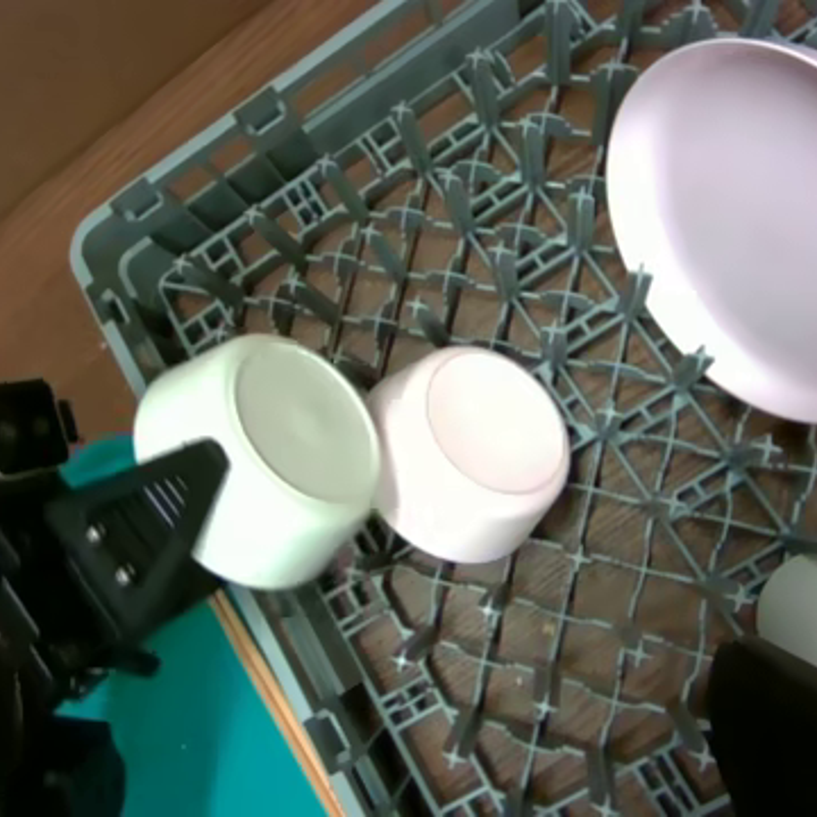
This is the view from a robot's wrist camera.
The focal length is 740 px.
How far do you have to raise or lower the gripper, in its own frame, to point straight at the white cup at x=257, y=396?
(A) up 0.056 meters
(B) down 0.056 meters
B
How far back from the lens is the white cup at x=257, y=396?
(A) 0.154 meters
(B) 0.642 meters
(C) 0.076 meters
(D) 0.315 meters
D
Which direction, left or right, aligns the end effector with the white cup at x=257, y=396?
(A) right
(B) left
B
